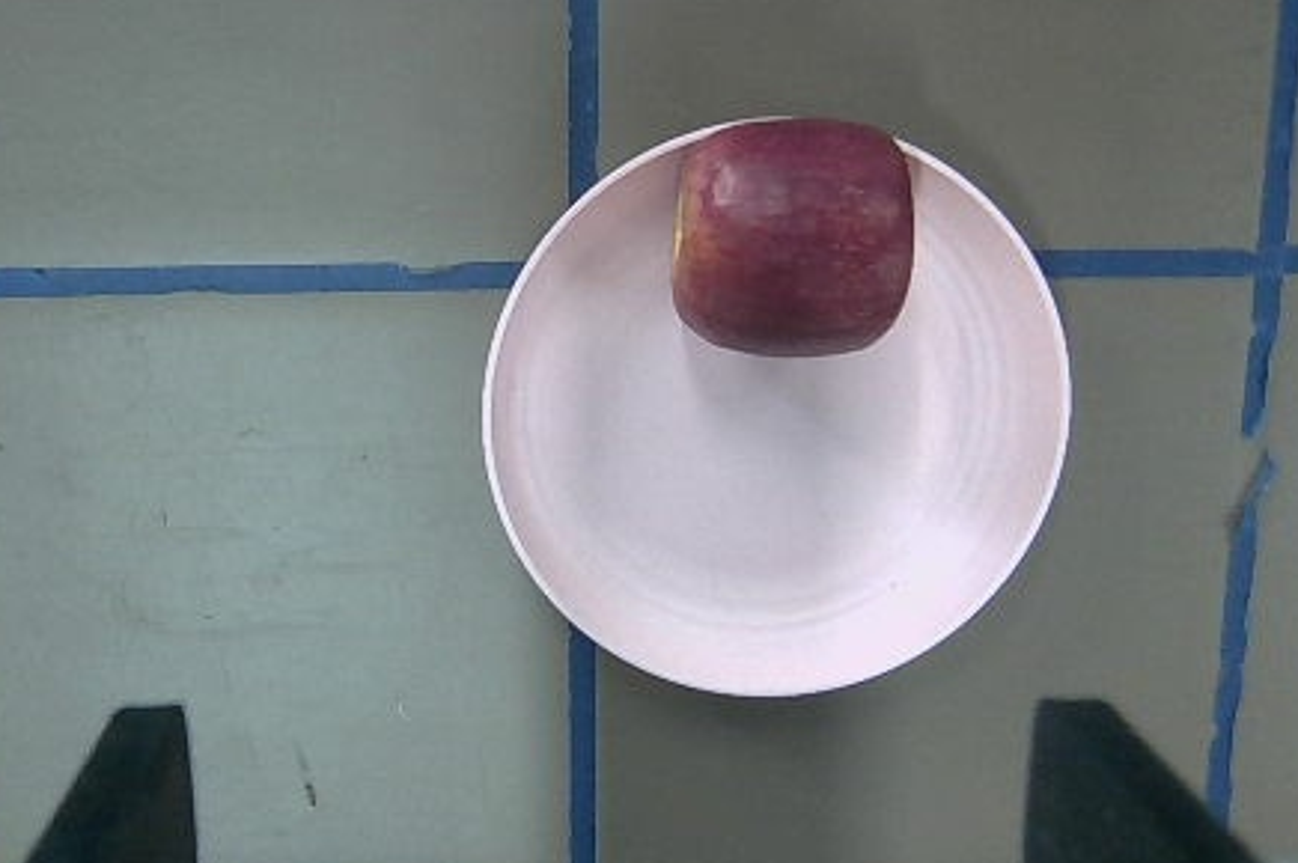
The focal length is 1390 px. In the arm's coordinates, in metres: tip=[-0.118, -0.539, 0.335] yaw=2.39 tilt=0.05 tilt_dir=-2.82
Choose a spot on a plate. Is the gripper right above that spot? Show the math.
Plate: at (757, 525)
Spot straight below the gripper: (540, 360)
Error right in the image ≈ 0.077 m
Error up in the image ≈ -0.063 m
Image right, in the arm's axes = (cos(yaw), sin(yaw)) = (cos(2.39), sin(2.39)) = (-0.731, 0.683)
Image up, in the arm's axes = (-sin(yaw), cos(yaw)) = (-0.683, -0.731)
Move = error right × image right + error up × image up = 0.077 × (-0.731, 0.683) + (-0.063) × (-0.683, -0.731) = (-0.013, 0.099) m
Target = tip + move = (-0.118, -0.539) + (-0.013, 0.099) = (-0.131, -0.440) m
Length of the move = √((-0.013)² + 0.099²) = 0.100 m
Lined up (within 0.02 m)? 0.100 ≥ 0.02, so no
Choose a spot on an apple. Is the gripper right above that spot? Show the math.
Apple: at (796, 206)
Spot straight below the gripper: (540, 360)
Error right in the image ≈ 0.073 m
Error up in the image ≈ 0.052 m
Image right, in the arm's axes = (cos(yaw), sin(yaw)) = (cos(2.39), sin(2.39)) = (-0.731, 0.683)
Image up, in the arm's axes = (-sin(yaw), cos(yaw)) = (-0.683, -0.731)
Move = error right × image right + error up × image up = 0.073 × (-0.731, 0.683) + 0.052 × (-0.683, -0.731) = (-0.089, 0.012) m
Target = tip + move = (-0.118, -0.539) + (-0.089, 0.012) = (-0.207, -0.527) m
Length of the move = √((-0.089)² + 0.012²) = 0.090 m
Lined up (within 0.02 m)? 0.090 ≥ 0.02, so no
